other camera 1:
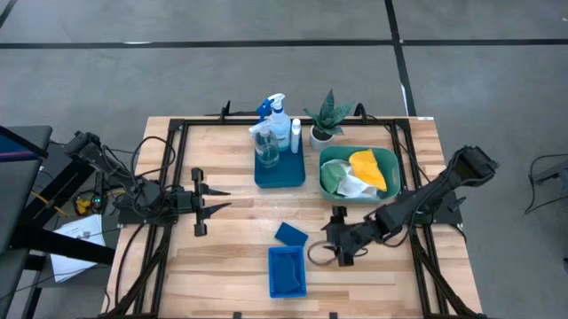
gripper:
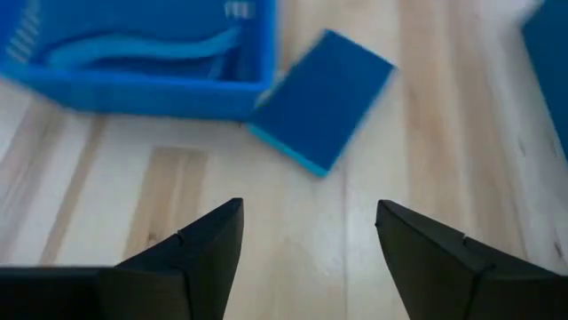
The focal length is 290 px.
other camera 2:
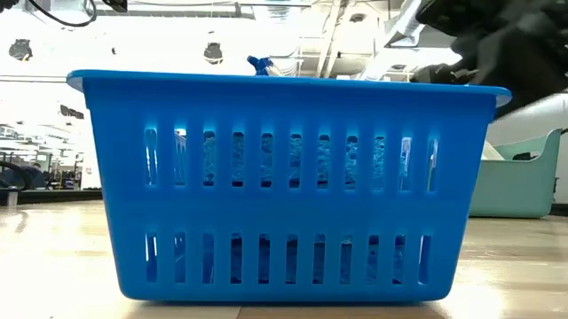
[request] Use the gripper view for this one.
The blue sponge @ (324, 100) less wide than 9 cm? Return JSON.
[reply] {"value": true}
